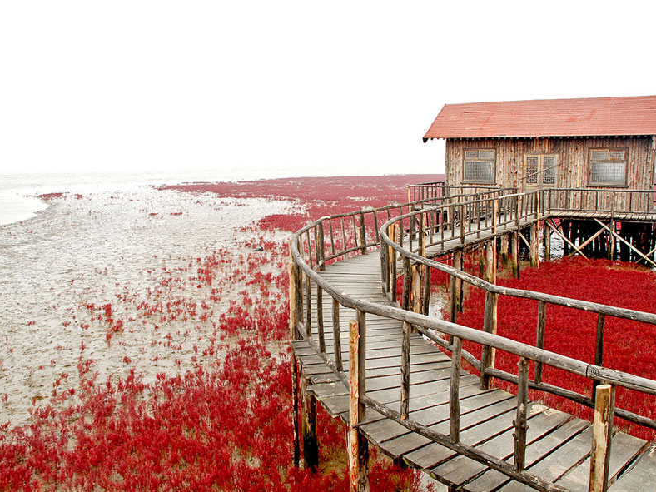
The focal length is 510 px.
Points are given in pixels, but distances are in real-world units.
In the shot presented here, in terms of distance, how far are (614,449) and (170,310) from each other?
12.5 m

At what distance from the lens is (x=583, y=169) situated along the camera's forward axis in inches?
832

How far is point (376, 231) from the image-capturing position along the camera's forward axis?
12917 mm

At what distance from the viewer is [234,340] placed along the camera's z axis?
12.4 metres

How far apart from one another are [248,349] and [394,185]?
6256 cm

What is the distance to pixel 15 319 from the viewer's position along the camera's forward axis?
14.3 metres

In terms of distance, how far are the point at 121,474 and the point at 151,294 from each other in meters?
10.0

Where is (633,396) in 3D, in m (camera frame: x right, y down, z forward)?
(5.09, 2.51, 8.34)

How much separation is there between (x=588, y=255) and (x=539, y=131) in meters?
5.91

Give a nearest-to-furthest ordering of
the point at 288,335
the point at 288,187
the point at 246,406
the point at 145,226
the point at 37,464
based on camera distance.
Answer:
the point at 37,464 < the point at 246,406 < the point at 288,335 < the point at 145,226 < the point at 288,187

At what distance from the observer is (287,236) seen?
28.1 meters

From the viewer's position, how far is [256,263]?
2114cm

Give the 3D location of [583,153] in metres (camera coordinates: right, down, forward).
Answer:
(10.77, -3.89, 21.06)

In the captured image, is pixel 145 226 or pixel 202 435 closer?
pixel 202 435

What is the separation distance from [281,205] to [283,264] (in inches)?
1008

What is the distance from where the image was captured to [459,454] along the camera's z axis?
469cm

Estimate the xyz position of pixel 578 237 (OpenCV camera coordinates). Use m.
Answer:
(12.00, -0.40, 24.02)

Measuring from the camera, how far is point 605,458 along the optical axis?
3407 mm

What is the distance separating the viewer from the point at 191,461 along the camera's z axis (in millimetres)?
7342

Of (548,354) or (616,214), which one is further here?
(616,214)

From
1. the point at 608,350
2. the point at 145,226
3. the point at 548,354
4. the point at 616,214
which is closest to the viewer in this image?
the point at 548,354

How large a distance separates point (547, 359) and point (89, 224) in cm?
3587

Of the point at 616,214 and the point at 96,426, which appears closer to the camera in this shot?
the point at 96,426
